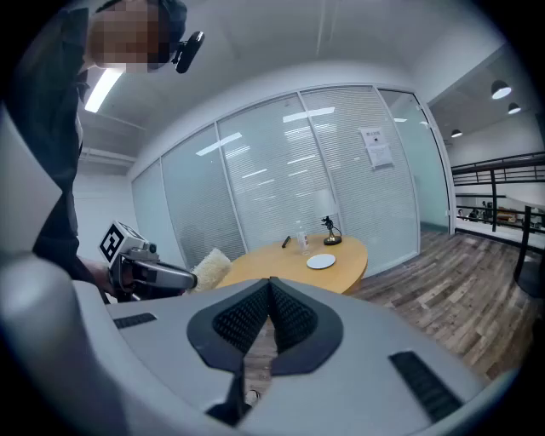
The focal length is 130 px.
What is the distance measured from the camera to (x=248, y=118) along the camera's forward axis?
1.336 meters

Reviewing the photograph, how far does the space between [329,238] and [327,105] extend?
154.4 centimetres

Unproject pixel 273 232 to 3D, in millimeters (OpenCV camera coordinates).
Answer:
(13, 169, 1422)

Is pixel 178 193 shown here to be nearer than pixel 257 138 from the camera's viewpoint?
No

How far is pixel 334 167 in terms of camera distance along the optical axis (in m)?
1.262

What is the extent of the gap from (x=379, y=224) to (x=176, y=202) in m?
2.641

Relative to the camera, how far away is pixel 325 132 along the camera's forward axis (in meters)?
1.231

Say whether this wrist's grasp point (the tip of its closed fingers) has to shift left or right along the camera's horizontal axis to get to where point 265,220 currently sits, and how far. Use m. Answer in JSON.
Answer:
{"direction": "left", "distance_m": 0.075}

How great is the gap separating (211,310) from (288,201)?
4.420 feet

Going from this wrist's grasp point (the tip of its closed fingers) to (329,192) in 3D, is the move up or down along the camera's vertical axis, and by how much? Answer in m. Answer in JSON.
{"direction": "up", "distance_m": 0.222}

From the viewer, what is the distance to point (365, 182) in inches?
48.08

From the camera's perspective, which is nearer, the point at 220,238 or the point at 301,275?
the point at 301,275

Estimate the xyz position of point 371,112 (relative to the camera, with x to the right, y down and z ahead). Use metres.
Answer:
(1.230, -1.295, 1.089)

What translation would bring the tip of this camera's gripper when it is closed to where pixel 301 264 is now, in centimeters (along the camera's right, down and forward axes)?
(17.5, 22.0, 59.8)

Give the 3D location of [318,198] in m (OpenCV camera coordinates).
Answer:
(0.313, -0.123, 0.835)

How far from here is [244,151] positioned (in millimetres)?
1381

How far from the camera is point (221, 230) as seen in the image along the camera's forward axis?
4.953 feet

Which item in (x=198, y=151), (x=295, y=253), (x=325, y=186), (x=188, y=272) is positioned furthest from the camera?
(x=198, y=151)

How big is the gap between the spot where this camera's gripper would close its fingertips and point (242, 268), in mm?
850

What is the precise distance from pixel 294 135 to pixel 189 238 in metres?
1.873

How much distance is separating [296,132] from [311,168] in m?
0.450

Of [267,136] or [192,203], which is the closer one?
[267,136]

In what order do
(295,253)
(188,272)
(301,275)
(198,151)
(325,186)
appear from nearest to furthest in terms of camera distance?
(188,272)
(301,275)
(295,253)
(325,186)
(198,151)

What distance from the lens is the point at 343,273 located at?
491 millimetres

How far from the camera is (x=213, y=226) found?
152.4cm

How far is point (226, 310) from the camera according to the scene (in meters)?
0.061

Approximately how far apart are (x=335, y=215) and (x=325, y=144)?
2.585 feet
